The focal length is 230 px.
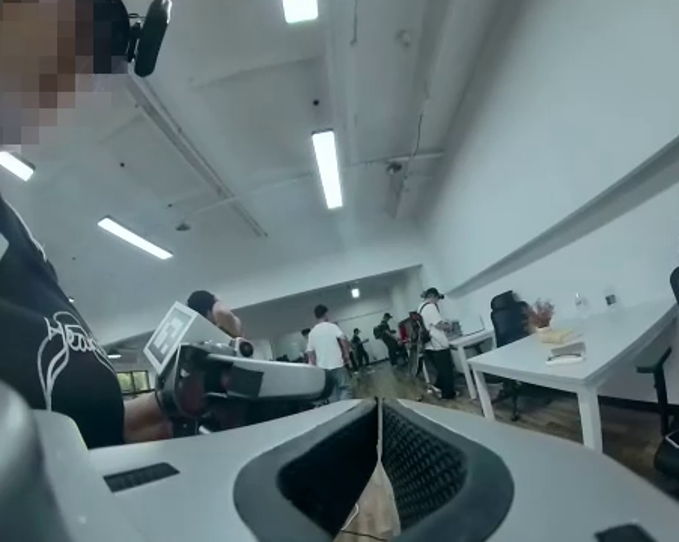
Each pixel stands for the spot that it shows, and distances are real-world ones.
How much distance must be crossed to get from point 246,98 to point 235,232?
2.57m

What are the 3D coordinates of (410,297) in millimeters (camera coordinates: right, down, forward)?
(1595, 591, 4951)

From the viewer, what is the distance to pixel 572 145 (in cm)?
86.6

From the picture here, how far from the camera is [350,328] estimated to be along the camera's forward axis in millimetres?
5138

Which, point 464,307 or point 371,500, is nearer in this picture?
point 371,500

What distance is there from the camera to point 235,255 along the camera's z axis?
165.71 inches

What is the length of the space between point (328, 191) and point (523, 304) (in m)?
2.46

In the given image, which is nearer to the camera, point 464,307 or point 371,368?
point 464,307

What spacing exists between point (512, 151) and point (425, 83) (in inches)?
40.10

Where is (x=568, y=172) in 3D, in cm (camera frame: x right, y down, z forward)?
(141.6, -68.5, 96.1)

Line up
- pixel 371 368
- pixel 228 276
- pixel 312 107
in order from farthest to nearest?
pixel 371 368 → pixel 228 276 → pixel 312 107

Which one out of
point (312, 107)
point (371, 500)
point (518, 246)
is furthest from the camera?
point (312, 107)

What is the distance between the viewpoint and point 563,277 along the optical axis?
1262 mm

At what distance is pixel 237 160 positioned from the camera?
2601mm

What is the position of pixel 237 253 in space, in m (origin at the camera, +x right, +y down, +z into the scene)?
(-1.916, -0.336, 4.211)

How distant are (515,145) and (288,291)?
367.5 centimetres

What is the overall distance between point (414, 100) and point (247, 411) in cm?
274.6

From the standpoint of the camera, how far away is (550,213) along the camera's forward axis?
3.918 ft

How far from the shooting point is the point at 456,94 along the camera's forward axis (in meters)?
1.82

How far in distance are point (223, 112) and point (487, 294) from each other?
141.52 inches

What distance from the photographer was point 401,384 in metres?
3.87

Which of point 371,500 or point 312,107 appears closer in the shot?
point 371,500

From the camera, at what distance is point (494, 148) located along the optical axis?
5.348 ft
